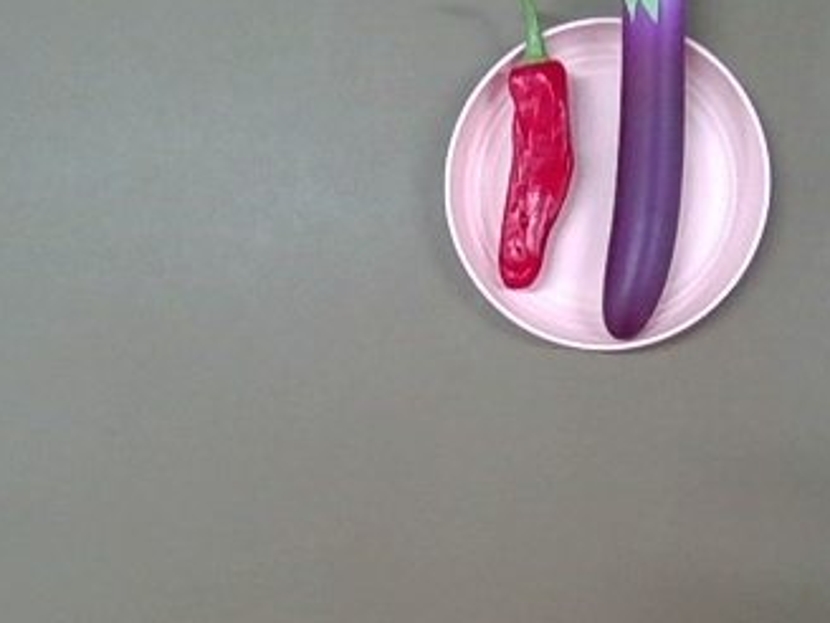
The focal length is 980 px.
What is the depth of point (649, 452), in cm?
64.6
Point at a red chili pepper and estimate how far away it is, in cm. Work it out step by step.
Position in the image: (542, 125)
Edge pixels: (535, 277), (538, 14)
Apparent span = √((538 - 535)² + (277 - 14)²) = 263 px
Real span ≈ 15.5 cm
Depth = focal length × real span / apparent span = 980 × 15.5 / 263 = 57.8 cm
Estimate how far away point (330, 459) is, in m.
0.661
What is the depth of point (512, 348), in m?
0.643
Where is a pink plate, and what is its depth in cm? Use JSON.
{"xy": [727, 155], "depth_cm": 60.8}
